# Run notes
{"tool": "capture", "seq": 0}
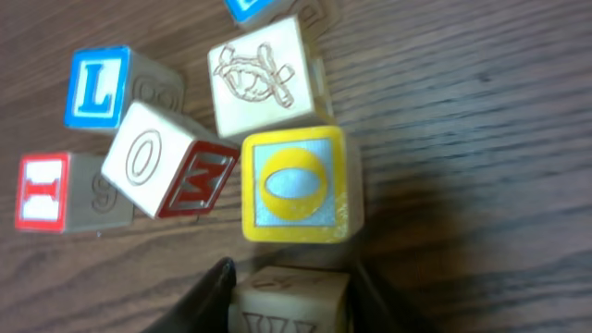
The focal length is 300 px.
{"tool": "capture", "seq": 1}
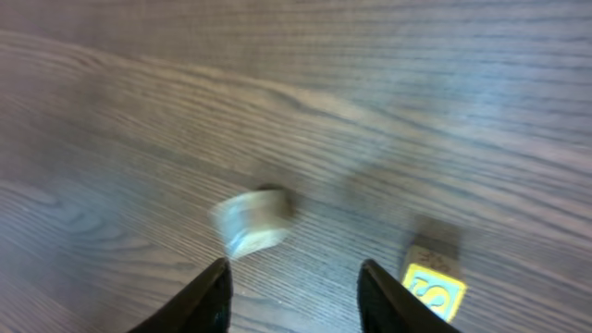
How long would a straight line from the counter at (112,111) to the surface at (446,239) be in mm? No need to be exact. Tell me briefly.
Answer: Best guess: 294 mm.
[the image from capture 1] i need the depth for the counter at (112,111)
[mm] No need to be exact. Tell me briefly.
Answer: It's about 276 mm away.
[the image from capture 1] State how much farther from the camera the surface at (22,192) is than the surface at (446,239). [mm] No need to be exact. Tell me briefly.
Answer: About 154 mm further away.
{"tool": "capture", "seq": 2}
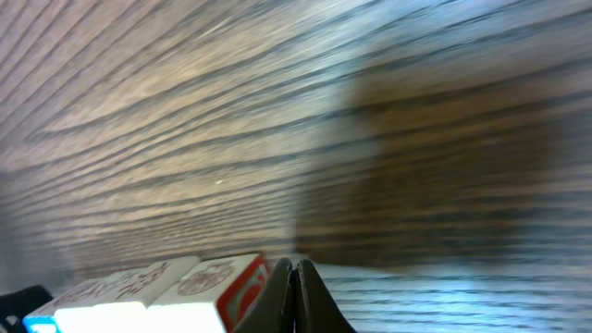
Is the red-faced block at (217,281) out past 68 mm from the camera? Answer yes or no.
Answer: Yes
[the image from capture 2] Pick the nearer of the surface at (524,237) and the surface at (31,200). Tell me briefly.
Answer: That's the surface at (524,237).
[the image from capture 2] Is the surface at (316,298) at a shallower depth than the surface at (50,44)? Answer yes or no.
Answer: Yes
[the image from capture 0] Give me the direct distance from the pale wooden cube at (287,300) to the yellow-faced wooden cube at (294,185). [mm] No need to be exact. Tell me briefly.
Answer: Roughly 29 mm in a straight line.
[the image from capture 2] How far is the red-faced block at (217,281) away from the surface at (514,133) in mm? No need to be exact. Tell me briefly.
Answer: Looks like 95 mm.
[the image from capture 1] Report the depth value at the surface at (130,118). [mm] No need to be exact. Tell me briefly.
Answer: Looks like 268 mm.
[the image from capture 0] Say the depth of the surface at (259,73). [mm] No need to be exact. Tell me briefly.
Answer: Approximately 88 mm.
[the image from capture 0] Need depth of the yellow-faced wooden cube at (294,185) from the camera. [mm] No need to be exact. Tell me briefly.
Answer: About 80 mm from the camera.
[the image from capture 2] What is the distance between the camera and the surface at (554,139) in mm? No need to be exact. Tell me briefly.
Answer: 70 mm or so.
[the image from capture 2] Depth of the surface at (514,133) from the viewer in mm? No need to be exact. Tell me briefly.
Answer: I'd say 72 mm.
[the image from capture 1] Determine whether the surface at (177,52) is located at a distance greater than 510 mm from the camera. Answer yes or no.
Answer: No
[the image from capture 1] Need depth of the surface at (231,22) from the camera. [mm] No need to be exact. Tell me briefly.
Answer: 223 mm from the camera.
